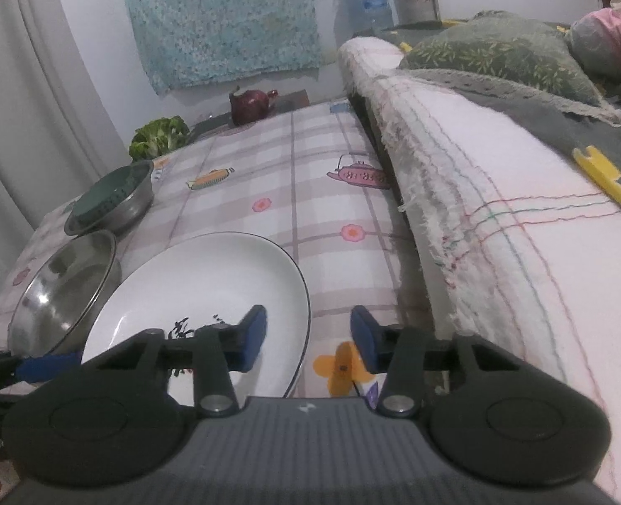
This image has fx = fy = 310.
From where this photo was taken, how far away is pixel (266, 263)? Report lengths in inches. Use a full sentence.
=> Looking through the camera, pixel (266, 263) is about 9 in away.
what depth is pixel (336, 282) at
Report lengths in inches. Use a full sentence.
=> Looking through the camera, pixel (336, 282) is about 9 in away.
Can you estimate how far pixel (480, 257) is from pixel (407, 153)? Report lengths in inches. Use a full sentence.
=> Pixel (407, 153) and pixel (480, 257) are 6 in apart.
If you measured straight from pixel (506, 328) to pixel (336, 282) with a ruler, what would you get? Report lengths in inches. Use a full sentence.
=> The distance separating pixel (506, 328) and pixel (336, 282) is roughly 5 in.
